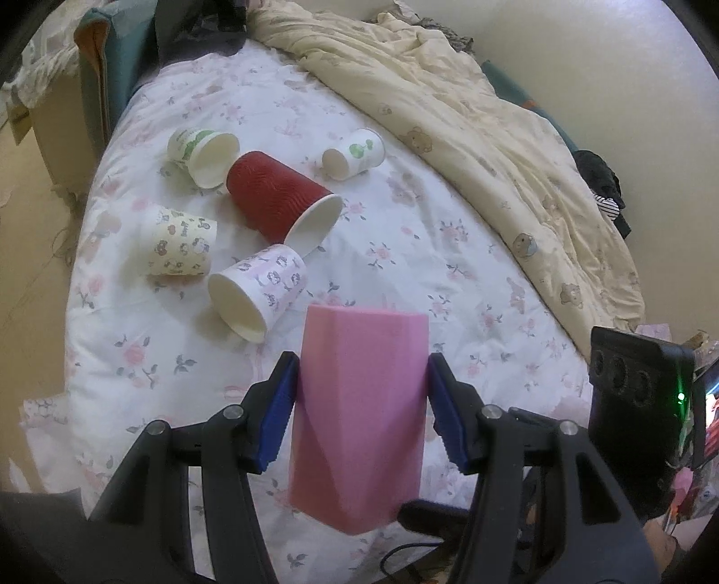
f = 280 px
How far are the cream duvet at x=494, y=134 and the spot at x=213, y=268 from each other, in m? 0.793 metres
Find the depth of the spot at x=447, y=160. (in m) 0.466 metres
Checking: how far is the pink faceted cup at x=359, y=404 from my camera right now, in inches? 3.6 inches
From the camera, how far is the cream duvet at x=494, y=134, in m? 0.647 metres
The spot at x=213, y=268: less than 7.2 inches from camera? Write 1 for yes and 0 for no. 0
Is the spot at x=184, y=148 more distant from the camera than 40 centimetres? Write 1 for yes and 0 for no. 0
